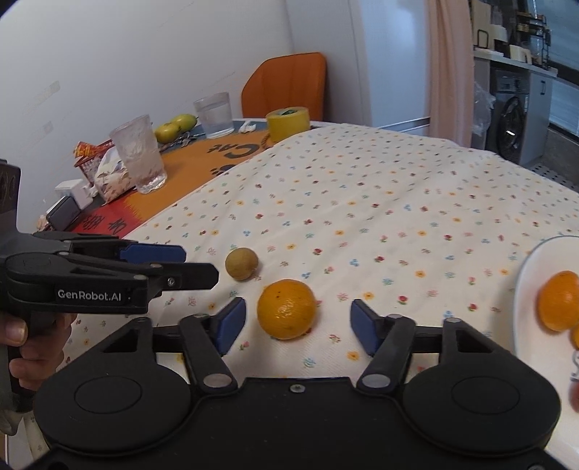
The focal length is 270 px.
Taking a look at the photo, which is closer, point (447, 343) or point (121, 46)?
point (447, 343)

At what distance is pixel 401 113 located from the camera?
899mm

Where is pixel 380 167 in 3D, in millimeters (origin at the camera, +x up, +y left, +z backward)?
(91, -121, -339)

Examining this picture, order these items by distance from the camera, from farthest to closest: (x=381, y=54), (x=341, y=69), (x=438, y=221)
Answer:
(x=341, y=69) > (x=381, y=54) > (x=438, y=221)

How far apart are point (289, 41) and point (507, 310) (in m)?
1.36

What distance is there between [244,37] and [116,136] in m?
0.99

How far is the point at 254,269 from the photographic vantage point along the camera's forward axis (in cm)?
22.0

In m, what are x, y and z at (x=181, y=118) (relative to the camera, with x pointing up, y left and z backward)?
(0.341, 0.317, -0.689)

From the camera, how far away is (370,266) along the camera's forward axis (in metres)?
0.21

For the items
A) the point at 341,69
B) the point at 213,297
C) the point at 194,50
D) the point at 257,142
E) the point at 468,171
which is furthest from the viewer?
the point at 194,50

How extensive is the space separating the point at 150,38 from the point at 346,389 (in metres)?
1.31

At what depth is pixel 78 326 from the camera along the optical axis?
20.3cm

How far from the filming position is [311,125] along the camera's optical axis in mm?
532

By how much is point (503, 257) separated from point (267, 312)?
0.21 meters

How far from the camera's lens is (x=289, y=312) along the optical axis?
15.7cm

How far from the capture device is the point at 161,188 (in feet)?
1.39

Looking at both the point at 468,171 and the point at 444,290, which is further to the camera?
the point at 468,171

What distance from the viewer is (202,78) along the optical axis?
102.4 cm

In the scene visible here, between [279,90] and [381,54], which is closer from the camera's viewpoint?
[381,54]

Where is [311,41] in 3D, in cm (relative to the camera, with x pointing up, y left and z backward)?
(81.8, -8.7, -91.9)

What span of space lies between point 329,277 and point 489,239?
6.27 inches

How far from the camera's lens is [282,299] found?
6.43 inches

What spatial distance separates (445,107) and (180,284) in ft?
3.85
